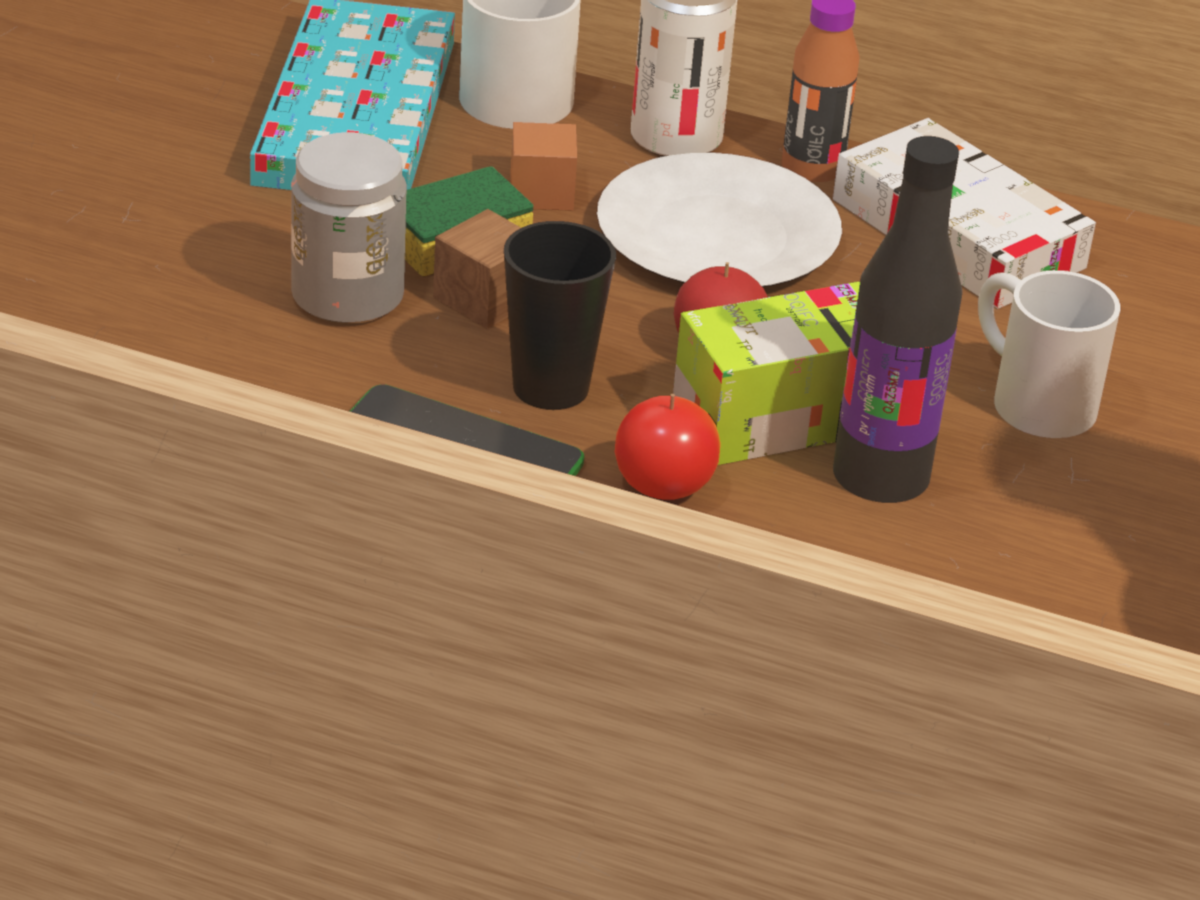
**Question:** Please tell me the depth of the box located at (x=355, y=83) as seen from the camera.
(1) 1.5 ft (2) 6.5 ft (3) 2.4 ft (4) 4.0 ft
**Answer:** (2) 6.5 ft

**Question:** Estimate the distance from the camera to the cup located at (x=556, y=309).
(1) 3.1 ft (2) 1.7 ft (3) 5.6 ft
**Answer:** (3) 5.6 ft

**Question:** Looking at this photo, what's the depth of the point at (x=801, y=133)?
(1) 1.4 ft (2) 3.0 ft (3) 6.4 ft
**Answer:** (3) 6.4 ft

**Question:** Need the farther of the point at (x=266, y=524) and the block located at (x=474, y=268) from the camera.
(1) the point at (x=266, y=524) (2) the block located at (x=474, y=268)
**Answer:** (2) the block located at (x=474, y=268)

**Question:** the depth at the point at (x=321, y=223)?
(1) 3.4 ft (2) 5.8 ft
**Answer:** (2) 5.8 ft

**Question:** Can you estimate how far the block located at (x=474, y=268) is from the box located at (x=355, y=83)?
(1) 0.9 ft (2) 0.1 ft (3) 0.4 ft (4) 0.2 ft
**Answer:** (1) 0.9 ft

**Question:** Camera distance of the point at (x=454, y=0)?
(1) 7.9 ft (2) 16.4 ft
**Answer:** (1) 7.9 ft

**Question:** Need depth of the point at (x=298, y=95) from the camera.
(1) 1.4 ft (2) 3.0 ft (3) 6.5 ft
**Answer:** (3) 6.5 ft

